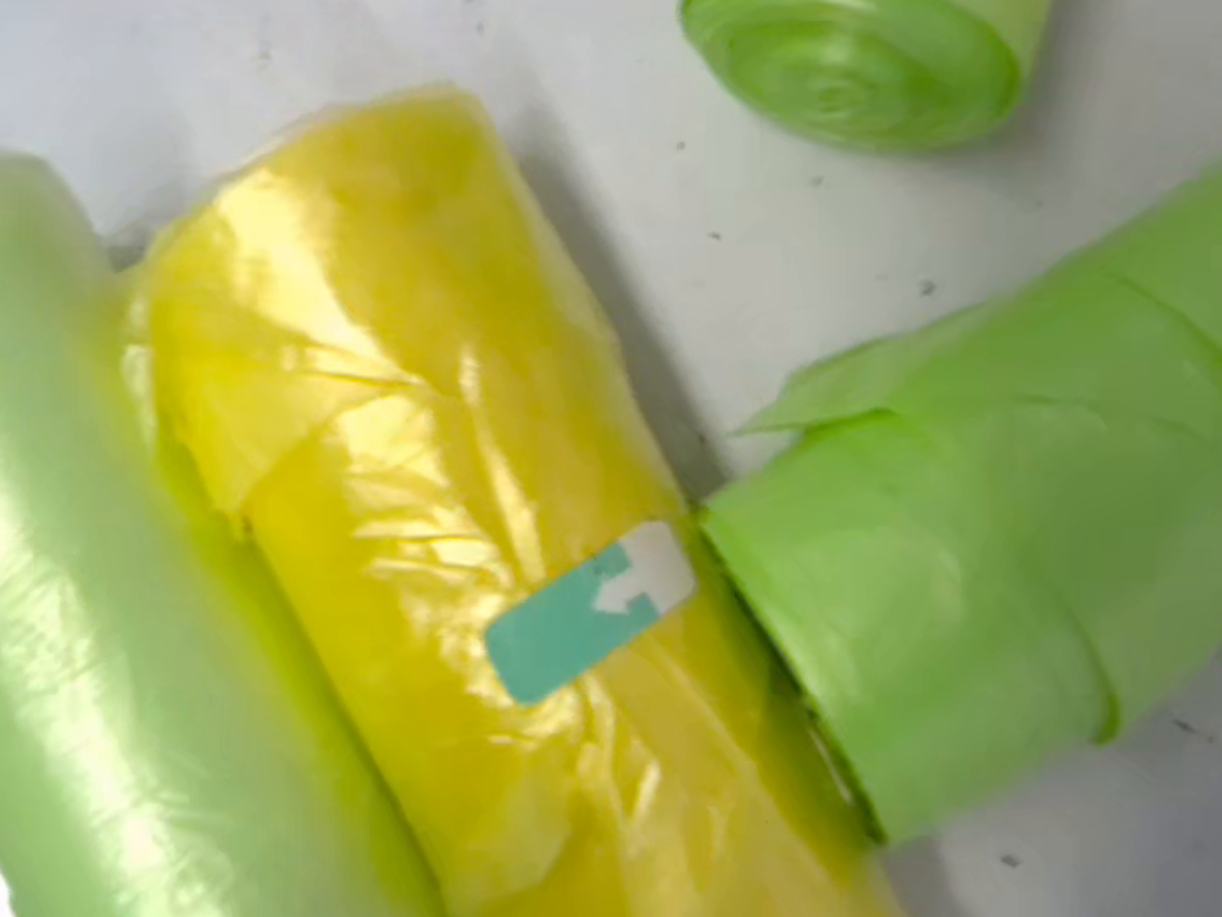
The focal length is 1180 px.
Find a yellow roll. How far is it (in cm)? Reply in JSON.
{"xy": [391, 393], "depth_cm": 13.9}
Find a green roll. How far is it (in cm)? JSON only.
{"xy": [1070, 474], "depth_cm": 13.6}
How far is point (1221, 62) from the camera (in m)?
0.19
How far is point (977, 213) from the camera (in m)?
0.19
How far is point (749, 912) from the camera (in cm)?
13.5
